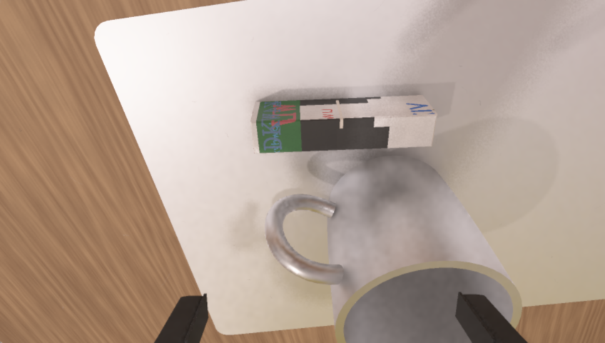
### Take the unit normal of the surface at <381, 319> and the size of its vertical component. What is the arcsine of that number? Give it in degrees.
1 degree

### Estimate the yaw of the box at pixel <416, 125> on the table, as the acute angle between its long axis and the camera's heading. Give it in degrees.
89 degrees

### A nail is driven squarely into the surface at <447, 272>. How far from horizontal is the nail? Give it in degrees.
2 degrees

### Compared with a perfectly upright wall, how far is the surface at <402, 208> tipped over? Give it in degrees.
1 degree

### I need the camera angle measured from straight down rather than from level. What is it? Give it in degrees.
33 degrees

